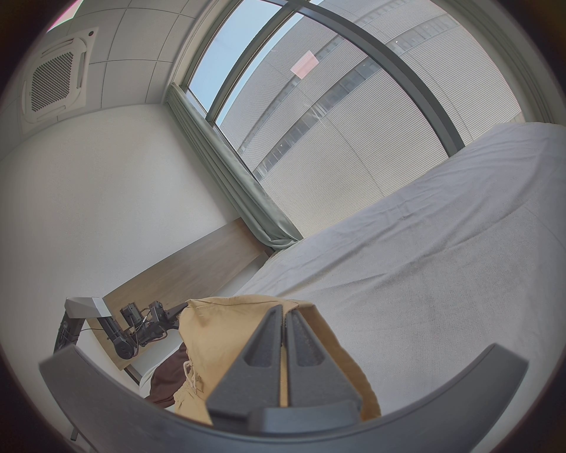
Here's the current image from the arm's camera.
<question>If you measured from the camera, would the spot at pixel (354, 238) or the spot at pixel (360, 221) be closer?
A. the spot at pixel (354, 238)
B. the spot at pixel (360, 221)</question>
<answer>A</answer>
<question>Depth reading at the spot at pixel (166, 286)?
A. 779 mm
B. 519 mm</question>
<answer>A</answer>
<question>How much further from the camera does the spot at pixel (160, 161) appear to be than the spot at pixel (383, 182)?
A. 252 mm
B. 515 mm</question>
<answer>A</answer>
